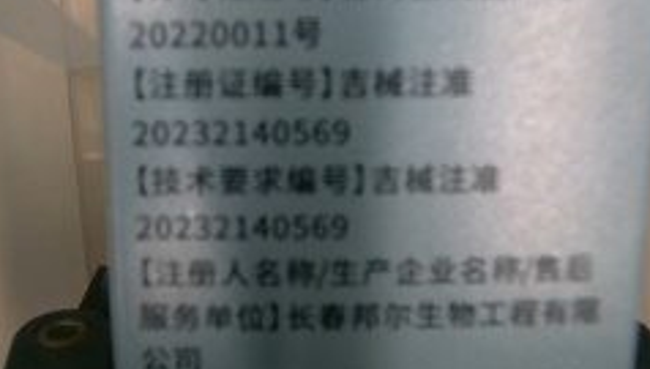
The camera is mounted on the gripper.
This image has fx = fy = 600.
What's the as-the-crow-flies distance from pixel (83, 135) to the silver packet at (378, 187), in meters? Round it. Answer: 0.14 m.
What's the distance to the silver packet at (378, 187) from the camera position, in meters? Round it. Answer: 0.06 m.
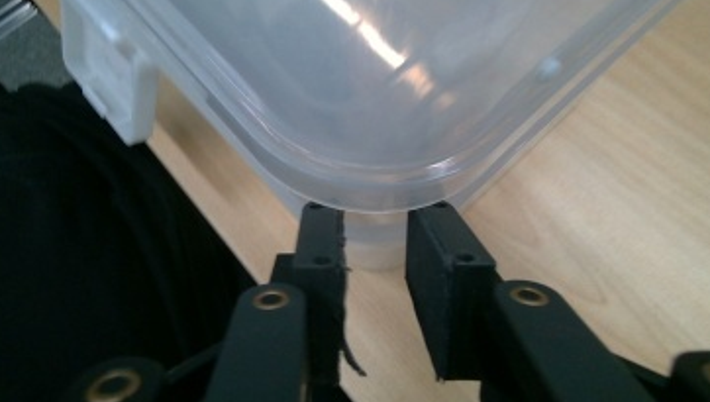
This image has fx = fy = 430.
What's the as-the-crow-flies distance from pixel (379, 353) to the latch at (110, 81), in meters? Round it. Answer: 0.18 m.
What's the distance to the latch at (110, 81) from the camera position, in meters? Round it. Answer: 0.19 m.
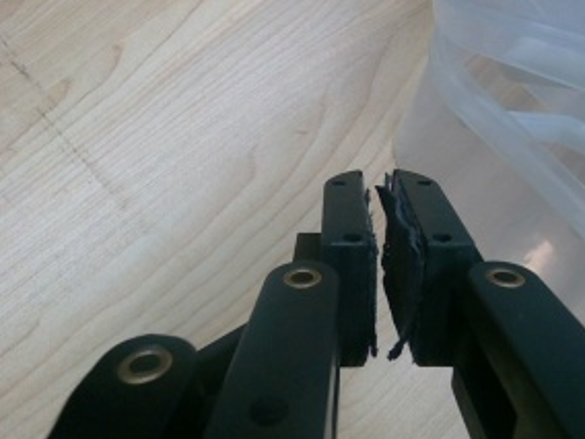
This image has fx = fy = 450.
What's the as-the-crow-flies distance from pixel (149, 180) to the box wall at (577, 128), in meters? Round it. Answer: 0.25 m.
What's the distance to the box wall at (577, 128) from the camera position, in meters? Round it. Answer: 0.25 m.
